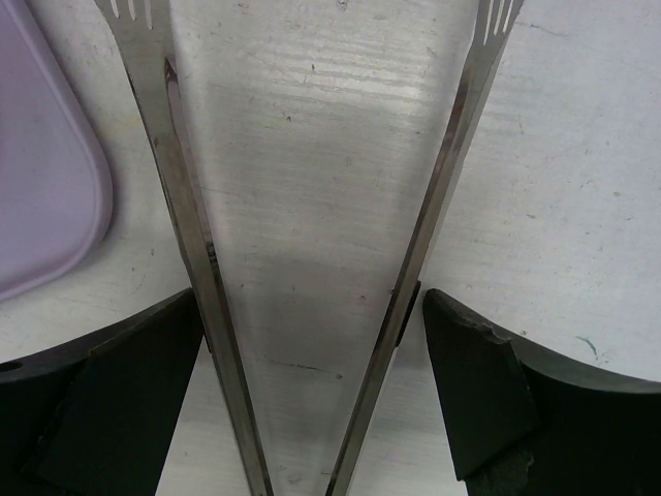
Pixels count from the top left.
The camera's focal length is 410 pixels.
depth separation the spot at pixel (109, 443) to the spot at pixel (426, 324): 0.065 m
the spot at pixel (27, 389)-the spot at pixel (541, 330) closer to camera: the spot at pixel (27, 389)
the spot at pixel (183, 322) depth: 0.130 m
depth at the spot at pixel (131, 200): 0.142 m
depth at the spot at pixel (344, 169): 0.138 m
the spot at pixel (426, 324)–the spot at pixel (109, 443) distance: 0.107 m
